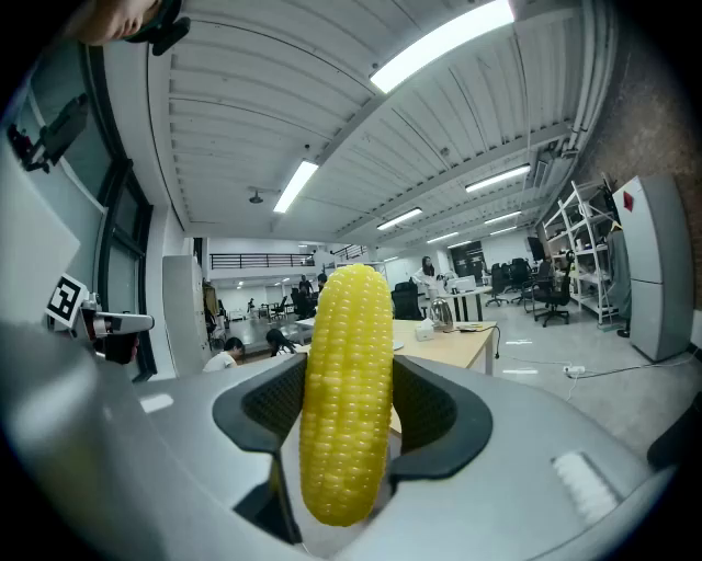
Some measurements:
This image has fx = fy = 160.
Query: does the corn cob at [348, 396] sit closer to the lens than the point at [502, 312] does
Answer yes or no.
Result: yes
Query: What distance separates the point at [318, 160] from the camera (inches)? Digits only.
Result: 72.2
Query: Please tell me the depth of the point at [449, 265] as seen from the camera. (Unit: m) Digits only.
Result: 5.041
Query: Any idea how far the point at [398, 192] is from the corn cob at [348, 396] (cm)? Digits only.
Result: 345.0
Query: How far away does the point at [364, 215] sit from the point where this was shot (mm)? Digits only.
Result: 3827
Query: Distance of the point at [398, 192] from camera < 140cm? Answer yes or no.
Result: no
